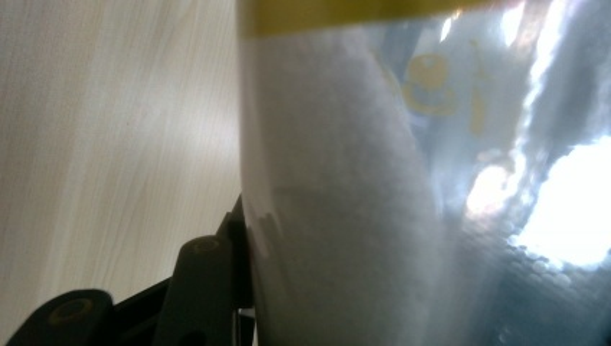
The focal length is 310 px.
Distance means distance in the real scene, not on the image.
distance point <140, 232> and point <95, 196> 55mm
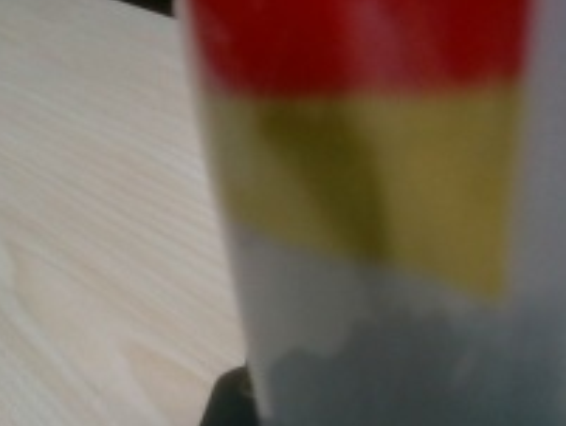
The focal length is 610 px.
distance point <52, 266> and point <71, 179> 78mm
